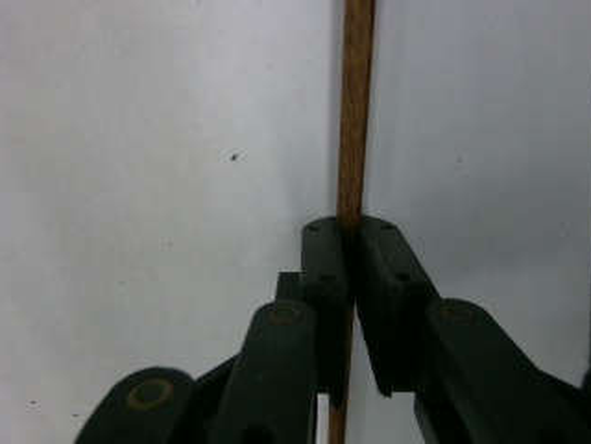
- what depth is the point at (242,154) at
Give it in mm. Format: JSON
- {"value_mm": 101}
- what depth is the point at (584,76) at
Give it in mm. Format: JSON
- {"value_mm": 92}
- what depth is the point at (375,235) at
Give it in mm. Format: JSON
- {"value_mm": 85}
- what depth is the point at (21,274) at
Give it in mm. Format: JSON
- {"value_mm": 114}
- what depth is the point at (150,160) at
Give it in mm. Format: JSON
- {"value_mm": 102}
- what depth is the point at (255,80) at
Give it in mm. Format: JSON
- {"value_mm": 95}
